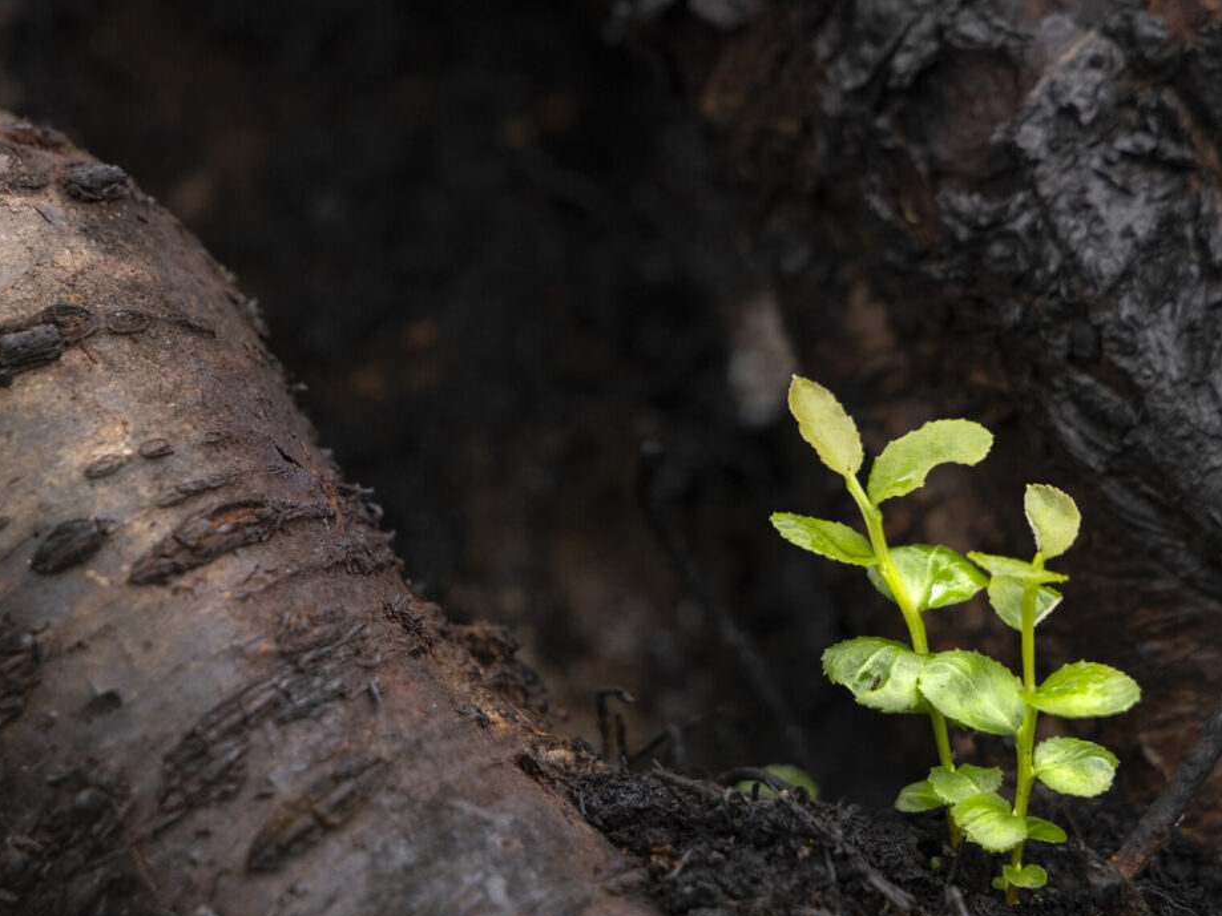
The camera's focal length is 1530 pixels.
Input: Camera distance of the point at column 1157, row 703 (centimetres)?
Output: 26.0 centimeters
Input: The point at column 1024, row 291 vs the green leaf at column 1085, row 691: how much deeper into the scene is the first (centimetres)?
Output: 5.8 centimeters
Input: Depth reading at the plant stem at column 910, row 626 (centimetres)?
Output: 21.3 centimeters
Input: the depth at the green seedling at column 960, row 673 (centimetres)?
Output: 21.0 centimeters
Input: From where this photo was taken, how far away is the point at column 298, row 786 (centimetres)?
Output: 20.0 centimeters
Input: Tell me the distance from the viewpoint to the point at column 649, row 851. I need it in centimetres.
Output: 21.8 centimeters
